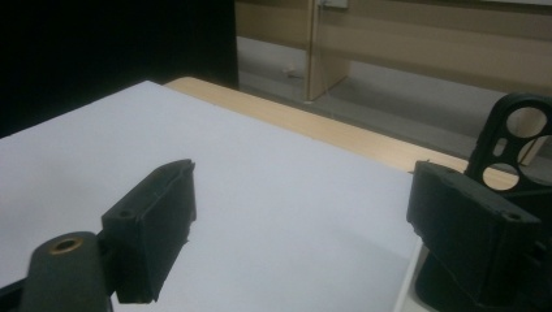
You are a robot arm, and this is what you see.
Q: how far the case located at [514, 147] from the spot at pixel [314, 68]
Give it in millimeters. Reply in plain English.
A: Roughly 1661 mm in a straight line.
Q: What distance separates the case located at [514, 147] from the camera (millimeters)? Reply in plain English.
A: Looks like 170 mm.
Q: How far from the camera would you say the spot at pixel [190, 154] is (millimeters)? Reply in plain English.
A: Roughly 386 mm.
Q: Give me the range from the camera to the spot at pixel [367, 81]. Give it in millimeters. Reply in plain English.
A: The depth is 2145 mm.
Q: What distance separates the spot at pixel [287, 199] from the spot at pixel [224, 122] (millimeters)? Reply in plain English.
A: Approximately 191 mm.
Q: If I'm looking through this camera, how far away is the spot at pixel [314, 68] (millimeters)? Reply in plain English.
A: About 1740 mm from the camera.
Q: Distance from camera to the spot at pixel [229, 66]: does it exceed 1000 mm?
A: Yes.
